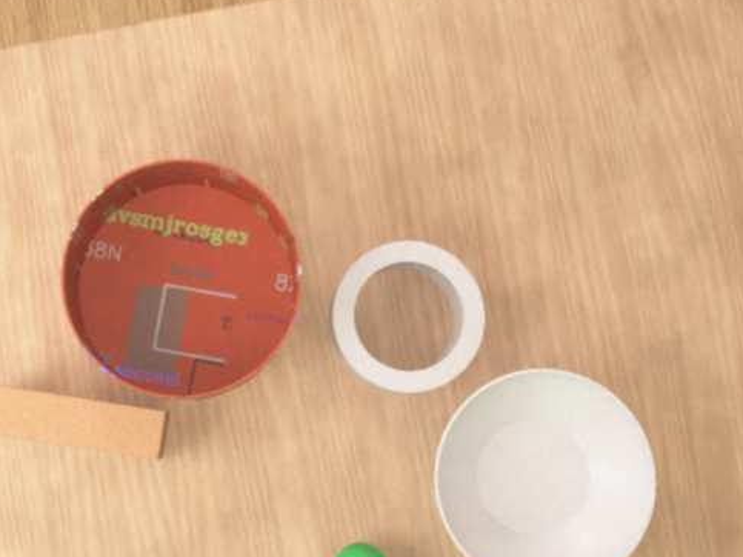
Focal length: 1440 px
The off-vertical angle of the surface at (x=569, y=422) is 55°.
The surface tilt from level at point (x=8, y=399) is 0°.
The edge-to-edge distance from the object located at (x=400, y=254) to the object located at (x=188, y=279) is 2.5cm.
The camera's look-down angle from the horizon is 82°.
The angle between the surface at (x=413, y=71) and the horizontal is 0°.
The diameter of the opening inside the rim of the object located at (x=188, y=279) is 15.4cm.
